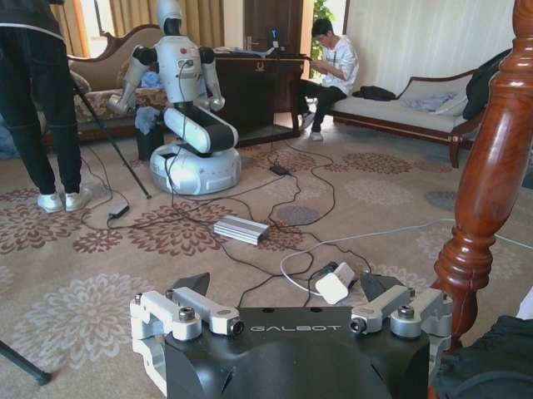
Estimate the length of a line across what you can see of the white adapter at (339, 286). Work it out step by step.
True size ≈ 10.4 cm
Opposite edges: (329, 273), (347, 296)
Size in pixels = √((347 − 329)² + (296 − 273)²) = 29 px
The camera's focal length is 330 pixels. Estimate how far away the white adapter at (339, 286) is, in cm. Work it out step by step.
Distance = focal length × true size ÷ size in pixels = 330 × 10.4 ÷ 29 = 118.3 cm
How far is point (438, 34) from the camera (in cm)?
327.6
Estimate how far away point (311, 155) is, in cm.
294.9
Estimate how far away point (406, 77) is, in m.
3.612
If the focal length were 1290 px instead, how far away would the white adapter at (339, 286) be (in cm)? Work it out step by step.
Distance = focal length × true size ÷ size in pixels = 1290 × 10.4 ÷ 29 = 462.6 cm
